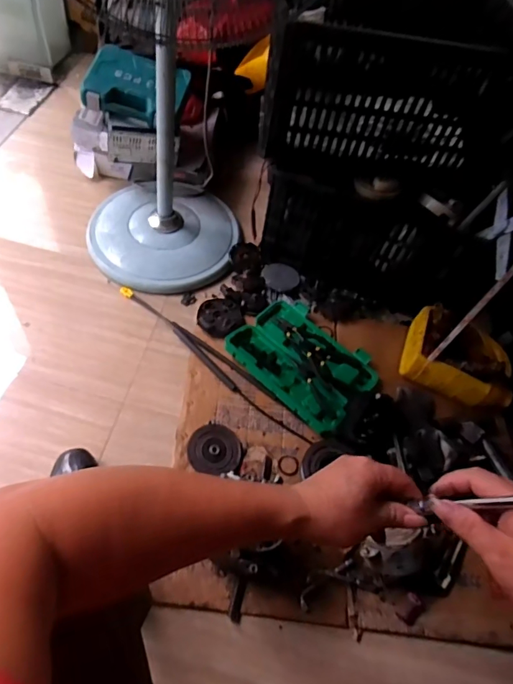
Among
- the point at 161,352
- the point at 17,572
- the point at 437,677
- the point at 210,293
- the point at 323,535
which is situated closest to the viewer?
the point at 17,572

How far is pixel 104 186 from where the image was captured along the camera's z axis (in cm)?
132.0

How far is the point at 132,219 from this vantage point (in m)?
1.206

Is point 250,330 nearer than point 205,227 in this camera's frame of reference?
Yes

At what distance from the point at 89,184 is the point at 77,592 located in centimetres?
127.1

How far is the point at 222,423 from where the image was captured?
0.960m

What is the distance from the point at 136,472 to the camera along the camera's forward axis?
1.117 feet

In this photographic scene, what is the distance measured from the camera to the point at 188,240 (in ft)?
3.835

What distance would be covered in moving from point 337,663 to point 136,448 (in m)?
0.494

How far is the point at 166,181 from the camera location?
106.3cm

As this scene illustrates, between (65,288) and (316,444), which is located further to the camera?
(65,288)

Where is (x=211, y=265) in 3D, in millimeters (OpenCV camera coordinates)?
(-114, -195, 1154)

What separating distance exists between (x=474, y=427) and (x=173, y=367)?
639 mm

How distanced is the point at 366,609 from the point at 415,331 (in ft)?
1.898

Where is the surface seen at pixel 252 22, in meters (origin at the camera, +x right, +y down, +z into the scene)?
(-0.014, -0.962, 1.347)

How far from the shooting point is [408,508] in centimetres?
44.7

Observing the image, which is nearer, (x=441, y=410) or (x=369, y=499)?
(x=369, y=499)

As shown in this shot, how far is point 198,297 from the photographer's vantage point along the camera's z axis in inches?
44.79

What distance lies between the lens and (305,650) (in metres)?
0.787

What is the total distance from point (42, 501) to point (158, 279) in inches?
32.95

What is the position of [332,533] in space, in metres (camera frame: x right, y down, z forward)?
(0.064, 0.162, 0.408)

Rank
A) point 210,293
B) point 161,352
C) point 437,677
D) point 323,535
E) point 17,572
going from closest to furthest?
point 17,572
point 323,535
point 437,677
point 161,352
point 210,293

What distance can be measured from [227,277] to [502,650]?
913 millimetres
